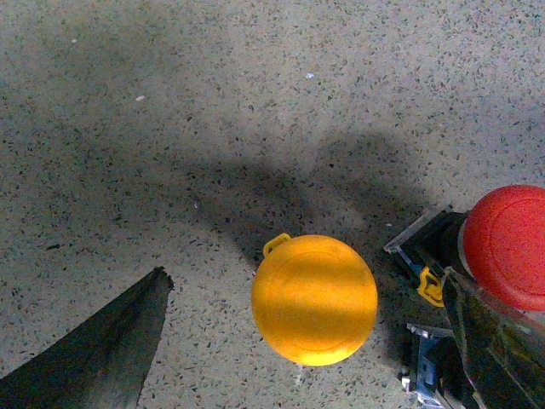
- Vertically, in the gripper's view, how far is the yellow button at <315, 298> from the jaws' center line?
- 0.3 centimetres down
- Find: distance between gripper tips and the red round cap at <504, 230>.
(a) 6.3 centimetres (b) 3.2 centimetres
- a
- Estimate how far the yellow button at <315, 298> sits to the left or right of the gripper tips.
- 0.4 centimetres right
